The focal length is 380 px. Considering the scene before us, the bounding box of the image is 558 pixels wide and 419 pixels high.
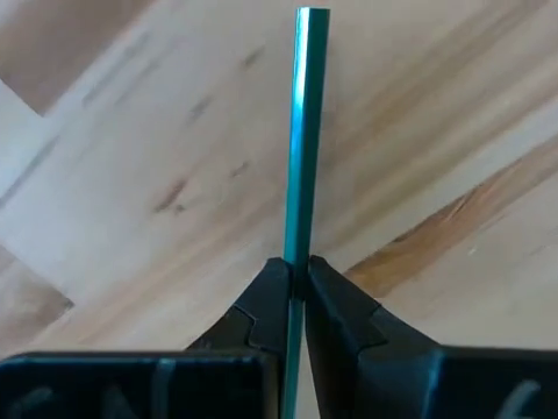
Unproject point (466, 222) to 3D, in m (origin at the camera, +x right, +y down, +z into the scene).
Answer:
(0.058, 0.004, 0.118)

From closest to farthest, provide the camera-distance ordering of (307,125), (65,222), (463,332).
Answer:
(307,125), (65,222), (463,332)

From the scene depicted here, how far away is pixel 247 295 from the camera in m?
0.079

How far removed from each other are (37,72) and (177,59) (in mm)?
37

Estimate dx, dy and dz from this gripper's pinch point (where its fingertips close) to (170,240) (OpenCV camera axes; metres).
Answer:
(-0.040, -0.010, 0.007)

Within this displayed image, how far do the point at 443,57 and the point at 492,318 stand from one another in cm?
9.2

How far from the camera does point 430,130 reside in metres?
0.105

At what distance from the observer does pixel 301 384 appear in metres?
0.143

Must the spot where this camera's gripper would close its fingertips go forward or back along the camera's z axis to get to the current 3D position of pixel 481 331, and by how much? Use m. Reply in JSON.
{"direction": "forward", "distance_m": 0.028}

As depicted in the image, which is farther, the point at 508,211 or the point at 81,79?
the point at 508,211

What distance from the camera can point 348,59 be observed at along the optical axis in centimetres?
9.7

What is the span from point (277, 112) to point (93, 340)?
0.104m

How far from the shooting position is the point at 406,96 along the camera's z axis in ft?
0.331

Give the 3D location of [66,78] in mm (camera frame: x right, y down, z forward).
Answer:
(-55, -34, 95)

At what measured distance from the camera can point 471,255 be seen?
12.3cm

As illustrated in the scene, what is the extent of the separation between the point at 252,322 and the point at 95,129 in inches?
2.80

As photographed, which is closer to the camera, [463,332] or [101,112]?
[101,112]

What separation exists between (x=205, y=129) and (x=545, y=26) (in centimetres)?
8.9

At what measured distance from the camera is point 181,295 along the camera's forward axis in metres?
0.126

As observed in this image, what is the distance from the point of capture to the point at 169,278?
123 millimetres

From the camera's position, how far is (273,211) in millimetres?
114

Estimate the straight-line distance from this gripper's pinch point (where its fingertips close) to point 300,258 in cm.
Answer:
1.1

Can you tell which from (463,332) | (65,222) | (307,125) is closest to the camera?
(307,125)

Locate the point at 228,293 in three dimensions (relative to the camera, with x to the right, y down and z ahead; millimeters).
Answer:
(-17, 28, 126)

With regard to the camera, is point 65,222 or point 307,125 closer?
point 307,125

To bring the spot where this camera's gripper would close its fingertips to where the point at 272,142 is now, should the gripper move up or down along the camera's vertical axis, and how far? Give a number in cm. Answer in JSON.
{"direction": "up", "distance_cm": 3.9}

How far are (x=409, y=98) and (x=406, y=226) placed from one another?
3.9 cm
